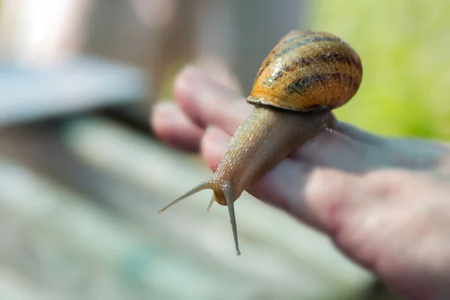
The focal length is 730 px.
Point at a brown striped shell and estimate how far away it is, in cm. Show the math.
Pixel: (308, 73)
Edge pixels: (253, 88), (359, 61)
Apparent size = √((359 − 253)² + (88 − 61)²) = 109 px
True size ≈ 3.1 cm
Distance = focal length × true size ÷ apparent size = 730 × 3.1 ÷ 109 = 20.8 cm
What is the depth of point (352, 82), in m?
0.210
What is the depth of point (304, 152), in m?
0.212
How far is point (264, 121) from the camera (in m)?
0.209
